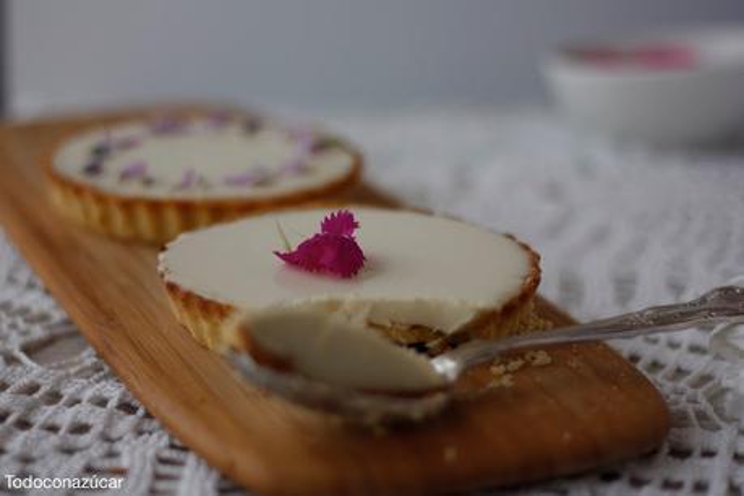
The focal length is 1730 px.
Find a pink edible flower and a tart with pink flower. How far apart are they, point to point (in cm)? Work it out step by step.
Pink edible flower: pixel (329, 248), depth ≈ 45.9 cm
Tart with pink flower: pixel (354, 274), depth ≈ 46.0 cm
Offset in the image plane ≈ 0.9 cm
Depth offset = 46.0 − 45.9 = 0.1 cm
Total distance = √(offset in the image plane² + depth offset²) = √(0.9² + 0.1²) = 0.9 cm
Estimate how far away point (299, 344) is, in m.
0.40
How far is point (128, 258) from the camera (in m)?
0.54
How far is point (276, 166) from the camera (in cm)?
59.7
